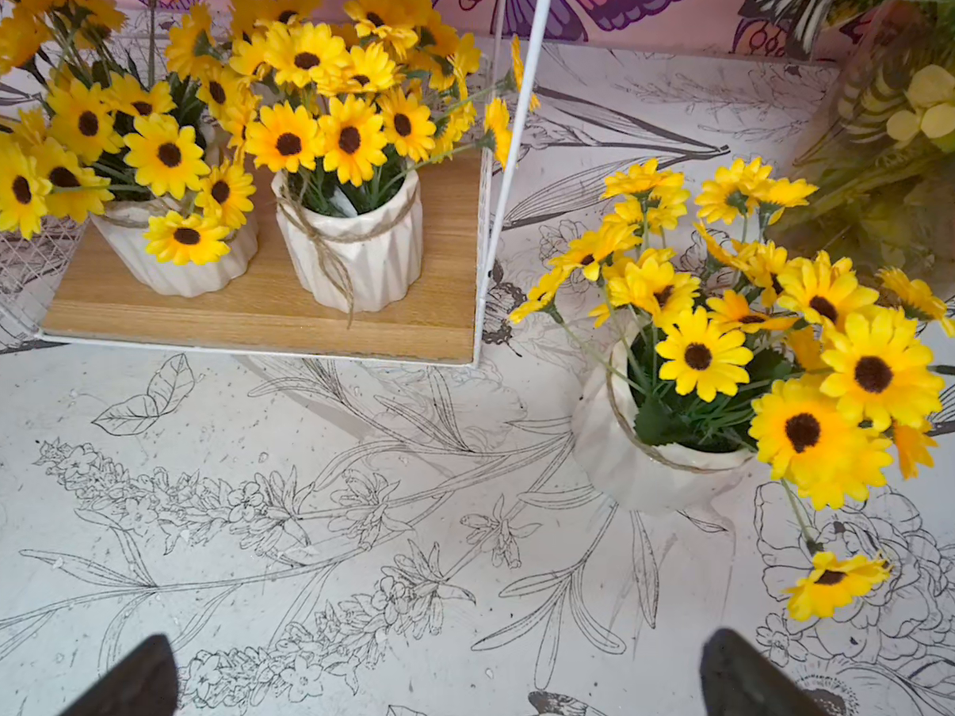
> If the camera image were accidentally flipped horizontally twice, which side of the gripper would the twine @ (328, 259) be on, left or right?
left
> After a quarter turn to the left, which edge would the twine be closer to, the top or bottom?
bottom
